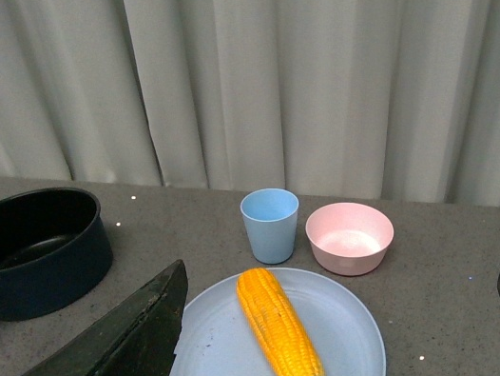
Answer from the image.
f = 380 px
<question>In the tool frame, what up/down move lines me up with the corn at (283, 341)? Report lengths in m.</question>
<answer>down: 0.240 m</answer>
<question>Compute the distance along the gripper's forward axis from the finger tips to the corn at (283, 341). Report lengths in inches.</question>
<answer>6.3 in</answer>
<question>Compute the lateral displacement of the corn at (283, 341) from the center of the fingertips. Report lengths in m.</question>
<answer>left: 0.029 m</answer>
